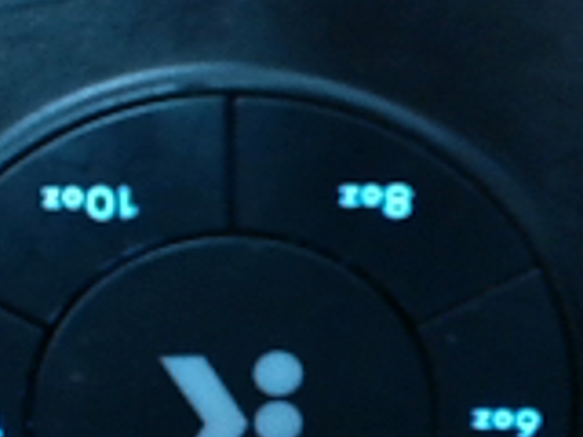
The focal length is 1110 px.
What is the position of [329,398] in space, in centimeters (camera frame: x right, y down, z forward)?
(0.4, 1.7, 10.8)

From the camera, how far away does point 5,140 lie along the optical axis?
9.8 centimetres

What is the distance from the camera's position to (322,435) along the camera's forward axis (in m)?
0.110

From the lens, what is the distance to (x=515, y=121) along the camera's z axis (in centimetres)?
10.2

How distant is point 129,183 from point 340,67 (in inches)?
0.85

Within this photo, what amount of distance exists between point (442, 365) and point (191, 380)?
0.079 ft

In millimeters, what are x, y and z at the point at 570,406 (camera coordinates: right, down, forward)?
(27, 18, 111)

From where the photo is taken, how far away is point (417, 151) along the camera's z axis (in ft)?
0.331

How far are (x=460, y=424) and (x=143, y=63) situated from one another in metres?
0.046

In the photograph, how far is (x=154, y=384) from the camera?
0.107 meters

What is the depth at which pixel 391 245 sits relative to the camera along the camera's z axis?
4.09 inches

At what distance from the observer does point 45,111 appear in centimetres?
9.8

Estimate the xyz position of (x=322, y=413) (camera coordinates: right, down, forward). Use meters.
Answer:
(0.003, 0.019, 0.109)

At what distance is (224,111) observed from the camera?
0.098 m

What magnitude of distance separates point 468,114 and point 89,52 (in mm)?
34

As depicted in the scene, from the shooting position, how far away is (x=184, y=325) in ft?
0.344

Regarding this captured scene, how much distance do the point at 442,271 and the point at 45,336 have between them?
38 millimetres
